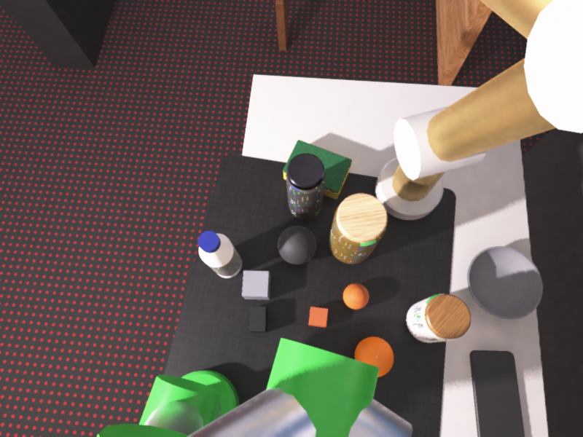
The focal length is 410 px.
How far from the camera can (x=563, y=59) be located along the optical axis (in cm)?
26.8

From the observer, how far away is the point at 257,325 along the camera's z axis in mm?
658

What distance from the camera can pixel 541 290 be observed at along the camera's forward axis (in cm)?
66.3

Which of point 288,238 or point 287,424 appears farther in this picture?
point 288,238

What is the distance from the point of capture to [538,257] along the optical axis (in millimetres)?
977

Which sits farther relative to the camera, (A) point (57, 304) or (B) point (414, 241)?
(A) point (57, 304)

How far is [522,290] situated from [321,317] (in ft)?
1.14

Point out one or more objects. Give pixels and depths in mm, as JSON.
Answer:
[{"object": "bowl", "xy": [504, 282], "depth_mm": 699}, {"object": "jar", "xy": [357, 228], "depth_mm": 581}, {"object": "ball", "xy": [355, 296], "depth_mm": 659}]

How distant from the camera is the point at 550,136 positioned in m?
0.97

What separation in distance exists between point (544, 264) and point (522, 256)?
338 millimetres

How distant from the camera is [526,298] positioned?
67.8cm

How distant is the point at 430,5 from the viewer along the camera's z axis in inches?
75.70

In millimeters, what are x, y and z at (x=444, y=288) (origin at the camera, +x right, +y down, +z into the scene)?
(265, 120, 701)

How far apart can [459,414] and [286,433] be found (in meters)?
0.47

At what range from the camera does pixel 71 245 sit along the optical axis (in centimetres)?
159.9

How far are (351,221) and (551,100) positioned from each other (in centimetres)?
32.4

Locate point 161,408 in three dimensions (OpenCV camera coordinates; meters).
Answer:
(-0.144, 0.211, 0.450)

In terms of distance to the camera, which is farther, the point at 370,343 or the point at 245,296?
the point at 245,296
